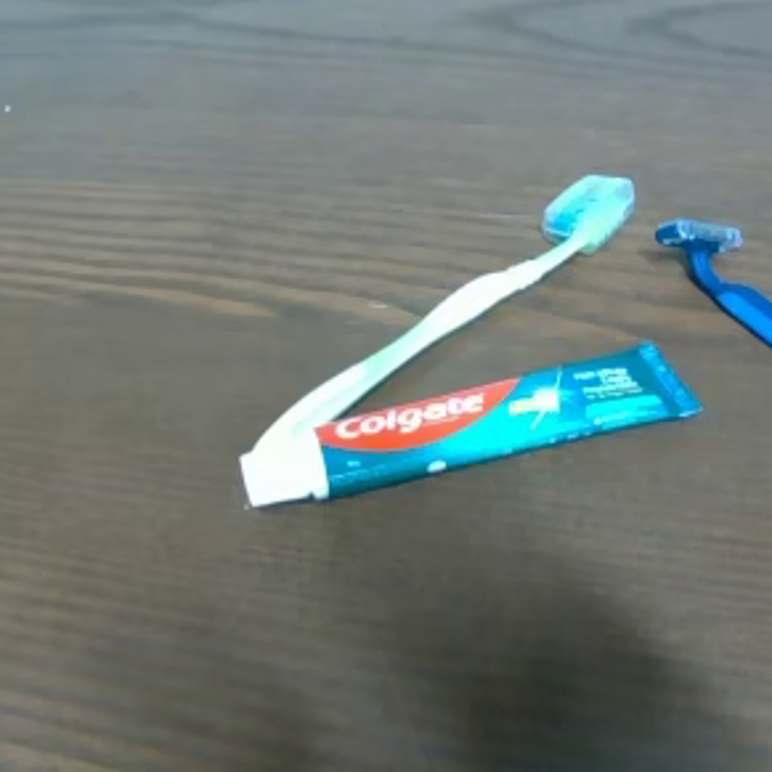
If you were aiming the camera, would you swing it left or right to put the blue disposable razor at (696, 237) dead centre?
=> Right
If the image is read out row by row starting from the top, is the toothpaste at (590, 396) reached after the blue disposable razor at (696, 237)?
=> Yes
